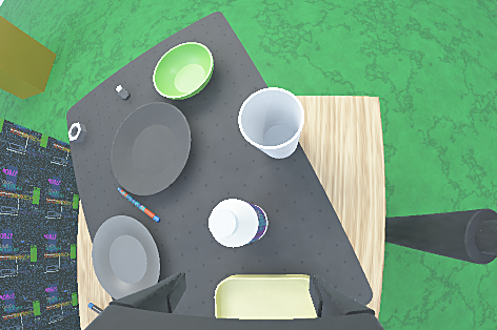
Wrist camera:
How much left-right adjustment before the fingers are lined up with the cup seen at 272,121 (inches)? Approximately 1.0 in to the right.
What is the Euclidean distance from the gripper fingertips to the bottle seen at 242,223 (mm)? That's about 131 mm.
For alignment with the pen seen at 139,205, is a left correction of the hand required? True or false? true
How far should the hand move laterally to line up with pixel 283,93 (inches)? I'd say 1.4 in to the right.
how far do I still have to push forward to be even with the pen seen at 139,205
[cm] Looks like 26.8 cm.
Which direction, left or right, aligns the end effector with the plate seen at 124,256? Looks like left.
